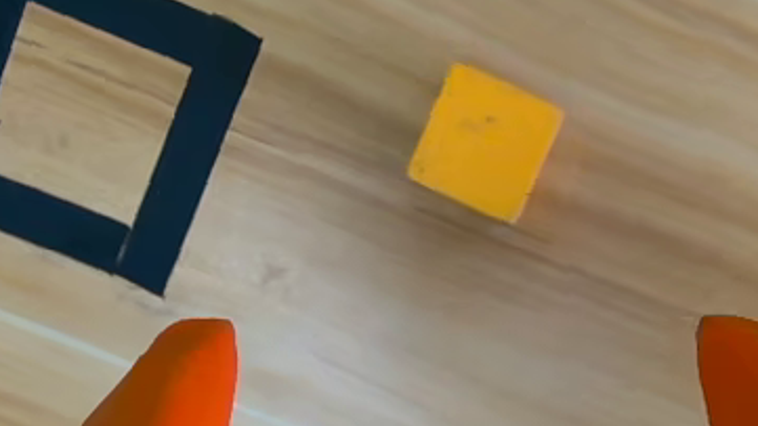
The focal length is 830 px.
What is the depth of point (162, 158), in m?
0.30
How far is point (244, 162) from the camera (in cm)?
30.2
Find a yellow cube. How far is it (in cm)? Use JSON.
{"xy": [488, 135], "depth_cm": 26.4}
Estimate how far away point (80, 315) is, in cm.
30.9
